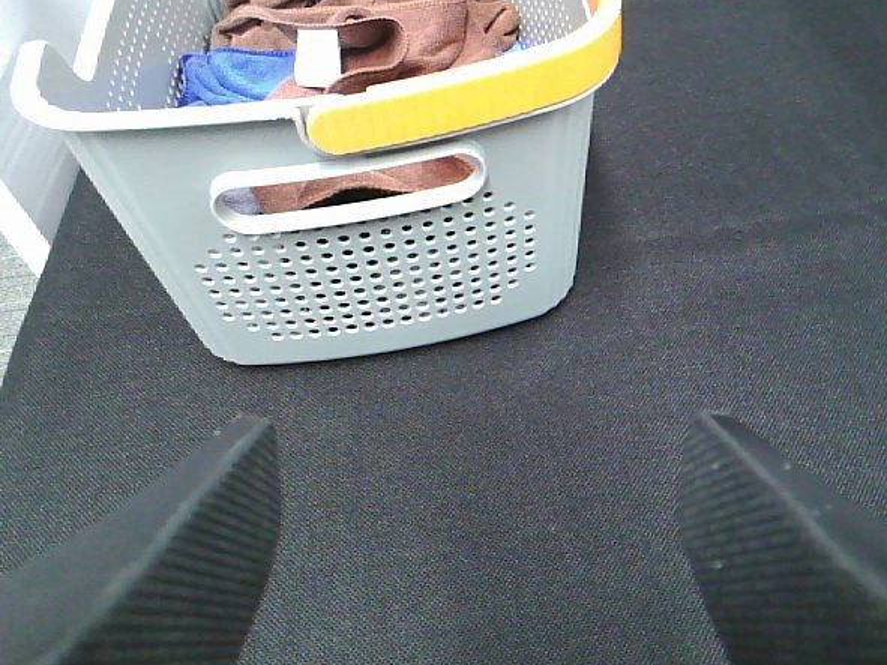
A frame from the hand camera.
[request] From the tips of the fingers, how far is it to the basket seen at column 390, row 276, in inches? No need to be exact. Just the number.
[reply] 11
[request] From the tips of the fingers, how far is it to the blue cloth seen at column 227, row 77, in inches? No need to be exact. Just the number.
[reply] 17
